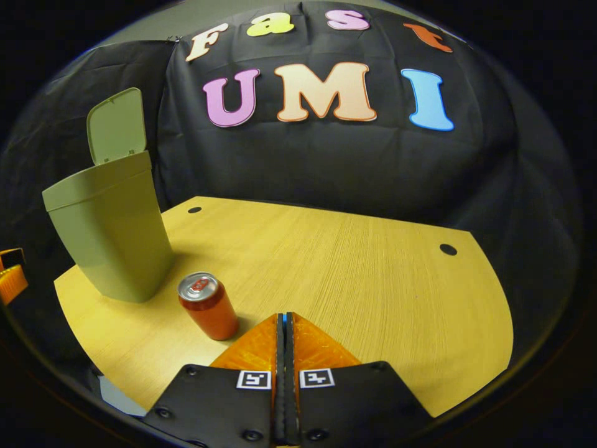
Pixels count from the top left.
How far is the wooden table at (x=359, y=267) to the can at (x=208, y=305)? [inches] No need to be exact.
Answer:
11
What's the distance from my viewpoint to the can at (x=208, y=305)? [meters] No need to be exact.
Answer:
0.19
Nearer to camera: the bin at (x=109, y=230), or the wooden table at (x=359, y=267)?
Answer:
bin
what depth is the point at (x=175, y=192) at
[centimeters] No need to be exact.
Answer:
95
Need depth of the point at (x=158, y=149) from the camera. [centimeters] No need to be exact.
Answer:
87
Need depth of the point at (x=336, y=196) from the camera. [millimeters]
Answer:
708
